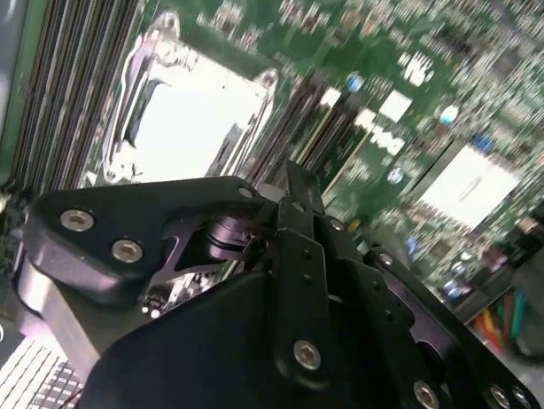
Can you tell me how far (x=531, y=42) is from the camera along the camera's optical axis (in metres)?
0.173

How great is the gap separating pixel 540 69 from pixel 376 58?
3.38 inches

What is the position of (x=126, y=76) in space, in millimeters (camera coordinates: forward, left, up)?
(180, 76, 66)

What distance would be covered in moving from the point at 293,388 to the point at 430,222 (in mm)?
193

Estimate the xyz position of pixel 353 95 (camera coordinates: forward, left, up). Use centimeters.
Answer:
(16.9, -3.9, 5.3)

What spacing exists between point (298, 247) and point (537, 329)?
194mm

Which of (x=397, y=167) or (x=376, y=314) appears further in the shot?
(x=397, y=167)

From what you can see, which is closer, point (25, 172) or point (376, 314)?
point (376, 314)

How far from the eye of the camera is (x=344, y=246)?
118 mm

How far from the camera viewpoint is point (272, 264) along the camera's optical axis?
3.69 inches

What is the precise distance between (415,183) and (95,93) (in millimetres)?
189

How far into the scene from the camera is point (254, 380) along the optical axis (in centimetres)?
6.1

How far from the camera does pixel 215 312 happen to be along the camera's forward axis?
2.78 inches

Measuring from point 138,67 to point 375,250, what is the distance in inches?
5.70

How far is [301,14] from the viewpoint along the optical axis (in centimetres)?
16.8

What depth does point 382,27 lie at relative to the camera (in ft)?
0.558

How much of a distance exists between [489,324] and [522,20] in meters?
0.178

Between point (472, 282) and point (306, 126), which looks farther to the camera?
point (472, 282)

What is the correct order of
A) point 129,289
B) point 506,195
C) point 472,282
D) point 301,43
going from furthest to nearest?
point 472,282
point 506,195
point 301,43
point 129,289

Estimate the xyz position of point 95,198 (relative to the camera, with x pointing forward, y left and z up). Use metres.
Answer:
(0.079, 0.040, 0.001)

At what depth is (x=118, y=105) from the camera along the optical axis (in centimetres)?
18.8

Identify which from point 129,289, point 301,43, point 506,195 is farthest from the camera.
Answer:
point 506,195

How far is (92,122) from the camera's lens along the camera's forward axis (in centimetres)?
19.4
